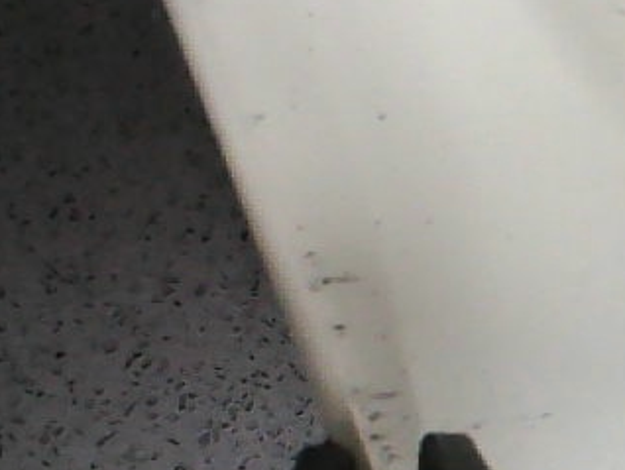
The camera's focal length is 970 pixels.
### What is the true 3D distance from pixel (14,408) to pixel (323,270)? (in inches) No need to be exact. Number only.
4

### Depth estimate for pixel (187,467), please. (in inches) No need to be exact. Number only.
8

### Could you estimate how far pixel (250,20) is from the camera? (in inches) No need to be exact. Number only.
6

### Calculate the distance from pixel (87,317) to pixel (24,209). (in inches) No need to be exact. Number only.
1

